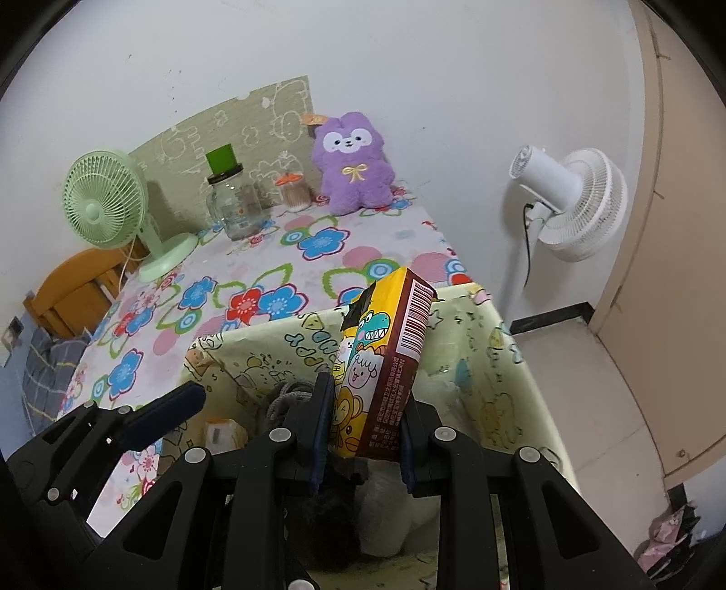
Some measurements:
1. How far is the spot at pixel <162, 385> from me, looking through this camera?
From where the picture was taken, the spot at pixel <162, 385> is about 10.7in away.
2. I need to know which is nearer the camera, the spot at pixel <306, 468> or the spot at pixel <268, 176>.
For the spot at pixel <306, 468> versus the spot at pixel <268, 176>, closer to the camera is the spot at pixel <306, 468>.
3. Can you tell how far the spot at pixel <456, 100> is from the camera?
The camera is separated from the spot at pixel <456, 100> by 18.3in.
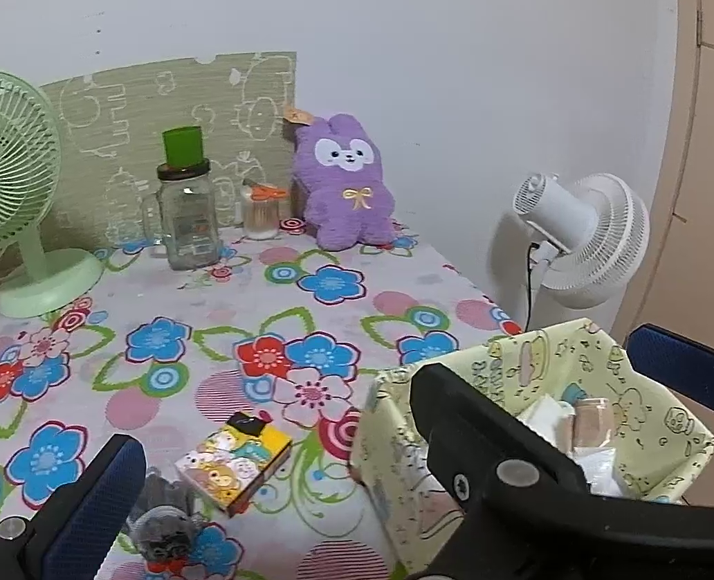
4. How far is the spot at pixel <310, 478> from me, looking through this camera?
From where the picture was taken, the spot at pixel <310, 478> is about 11.3in away.
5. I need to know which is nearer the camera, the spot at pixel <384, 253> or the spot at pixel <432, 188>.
For the spot at pixel <384, 253> versus the spot at pixel <432, 188>, closer to the camera is the spot at pixel <384, 253>.
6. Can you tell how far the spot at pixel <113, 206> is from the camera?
The camera is separated from the spot at pixel <113, 206> by 23.3in.
